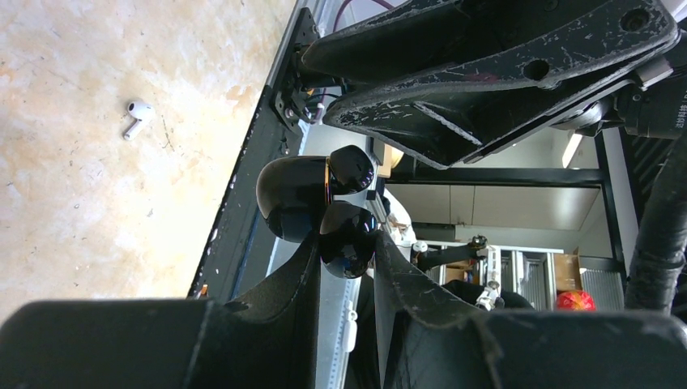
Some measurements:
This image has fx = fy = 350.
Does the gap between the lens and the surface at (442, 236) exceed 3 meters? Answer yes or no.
yes
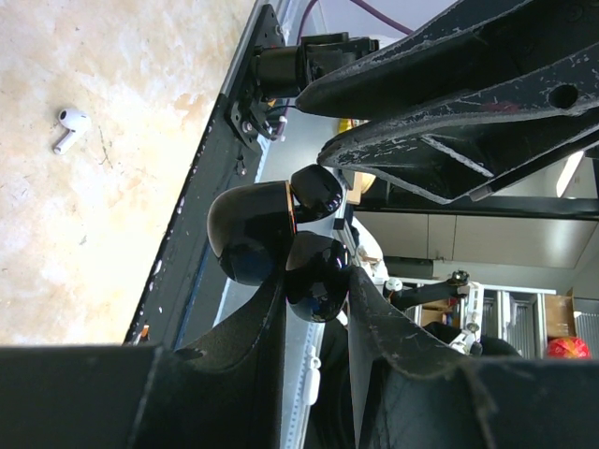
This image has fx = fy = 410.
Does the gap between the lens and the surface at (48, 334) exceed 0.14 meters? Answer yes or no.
yes
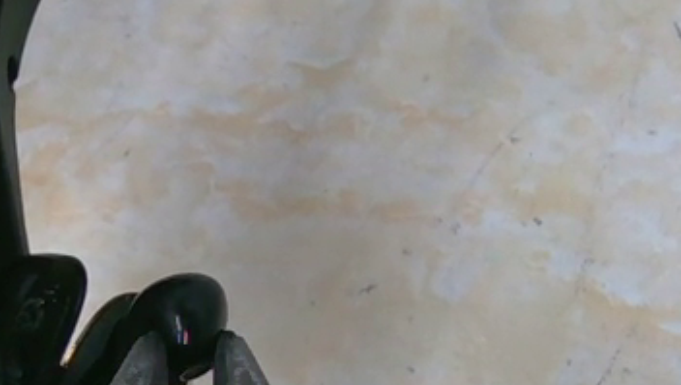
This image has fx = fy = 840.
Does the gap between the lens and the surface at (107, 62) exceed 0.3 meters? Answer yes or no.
yes
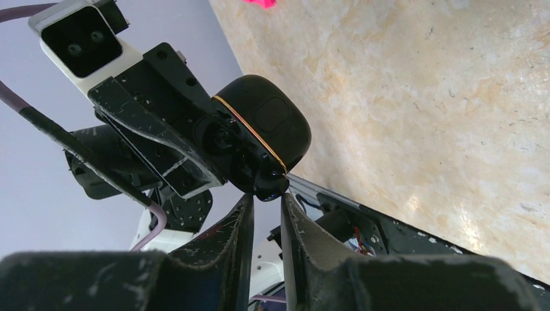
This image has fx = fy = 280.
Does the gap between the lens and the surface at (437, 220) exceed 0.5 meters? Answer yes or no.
no
